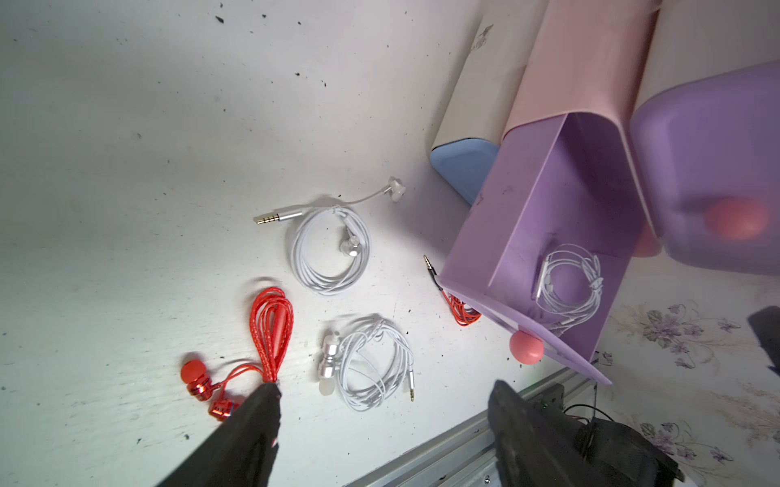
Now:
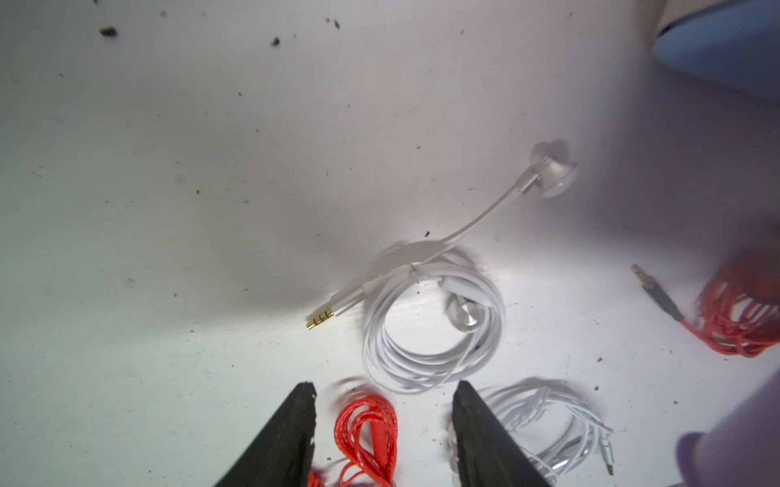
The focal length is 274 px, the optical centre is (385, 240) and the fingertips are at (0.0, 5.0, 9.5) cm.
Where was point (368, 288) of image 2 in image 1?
[303, 211]
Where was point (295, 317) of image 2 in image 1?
[247, 215]
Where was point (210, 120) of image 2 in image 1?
[250, 82]
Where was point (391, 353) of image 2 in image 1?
[303, 263]
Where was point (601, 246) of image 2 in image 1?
[412, 238]
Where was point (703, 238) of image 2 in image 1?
[448, 252]
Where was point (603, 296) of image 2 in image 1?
[412, 268]
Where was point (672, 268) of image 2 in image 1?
[438, 265]
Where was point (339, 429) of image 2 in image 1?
[254, 311]
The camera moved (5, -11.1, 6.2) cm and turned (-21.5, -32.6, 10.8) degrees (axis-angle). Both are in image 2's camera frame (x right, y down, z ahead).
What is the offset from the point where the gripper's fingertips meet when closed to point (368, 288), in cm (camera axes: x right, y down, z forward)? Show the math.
Match in image 1: (303, 211)
Lens distortion: small
Corrected for the turn = (303, 211) rotated by (21.5, 32.6, -10.8) degrees = (449, 98)
Shift in y = 98 - 288 = -190 px
Pixels from centre = 98 - 240 = -142 px
Depth = (focal length · move down - pixels from centre · move ahead) / shift = (274 · (-11.1) - (-142) · 6.2) / (-190) = (-3041.4 - (-880.4)) / (-190) = -2161 / (-190) = 11.4 cm
Right of the camera = (x - centre x) · depth / focal length = (368 - 385) · 11.4 / 274 = -0.7 cm
Down from the camera = (y - centre y) · depth / focal length = (288 - 240) · 11.4 / 274 = 2.0 cm
From the fingertips = (right, down, depth) - fingertips = (-0.7, 2.0, 11.4) - (0.0, 5.0, 9.5) = (-0.7, -3.0, 1.9) cm
Is that point where the fingertips would close? no
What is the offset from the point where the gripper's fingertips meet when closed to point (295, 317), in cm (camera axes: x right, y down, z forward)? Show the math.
Match in image 1: (247, 215)
Lens distortion: small
Corrected for the turn = (247, 215) rotated by (21.5, 32.6, -10.8) degrees = (397, 122)
Shift in y = 122 - 317 = -195 px
Pixels from centre = 122 - 240 = -118 px
Depth = (focal length · move down - pixels from centre · move ahead) / shift = (274 · (-11.1) - (-118) · 6.2) / (-195) = (-3041.4 - (-731.6)) / (-195) = -2309.8 / (-195) = 11.8 cm
Right of the camera ≈ -3.9 cm
Down from the camera ≈ 3.1 cm
From the fingertips = (right, down, depth) - fingertips = (-3.9, 3.1, 11.8) - (0.0, 5.0, 9.5) = (-3.9, -1.9, 2.3) cm
Is that point where the fingertips would close? no
